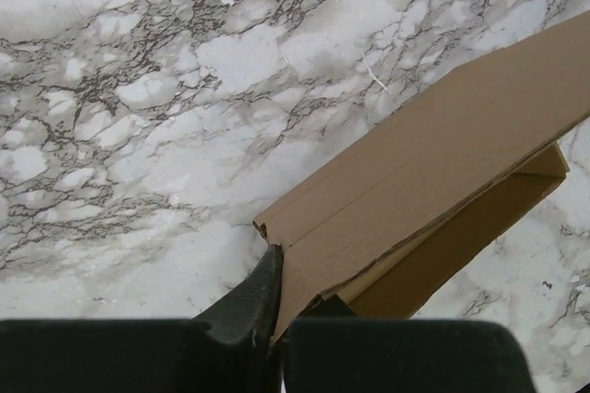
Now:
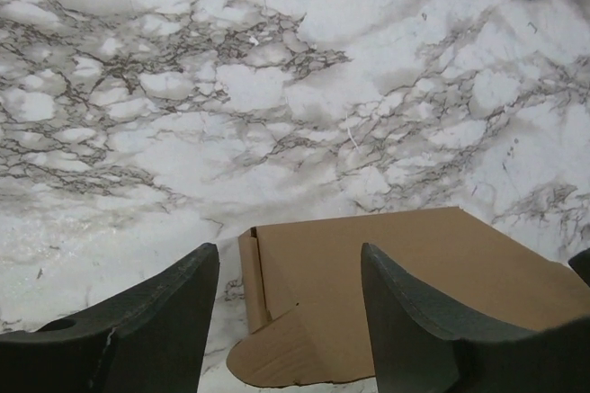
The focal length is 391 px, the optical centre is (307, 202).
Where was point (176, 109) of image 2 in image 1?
[167, 114]
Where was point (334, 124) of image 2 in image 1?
[350, 69]
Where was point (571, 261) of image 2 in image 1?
moved
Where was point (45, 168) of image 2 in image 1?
[59, 223]
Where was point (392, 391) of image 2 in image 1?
on the gripper
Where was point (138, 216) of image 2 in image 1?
[167, 243]
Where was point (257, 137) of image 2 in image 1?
[265, 115]
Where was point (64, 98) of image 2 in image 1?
[50, 144]
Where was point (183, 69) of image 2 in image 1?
[159, 66]
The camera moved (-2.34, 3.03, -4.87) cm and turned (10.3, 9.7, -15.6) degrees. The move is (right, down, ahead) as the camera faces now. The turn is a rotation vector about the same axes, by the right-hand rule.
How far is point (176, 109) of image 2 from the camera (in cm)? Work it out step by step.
Same point in image 1: (167, 114)
Lens distortion: small
Without the rotation = (167, 114) rotated by (-10.3, -9.7, 15.6) degrees = (115, 137)
Parallax in x = 115 - 176 = -61 px
Pixels from centre = 115 - 307 = -192 px
Depth = (focal length * move right - pixels from centre * move ahead) / parallax = (391 * (-2.34) - (-192) * (-4.87)) / (-61) = (-914.94 - 935.04) / (-61) = -1849.98 / (-61) = 30.3 cm
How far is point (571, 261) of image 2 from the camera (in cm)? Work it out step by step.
Same point in image 1: it moved, so can't triangulate
Estimated depth ~ 20.0 cm
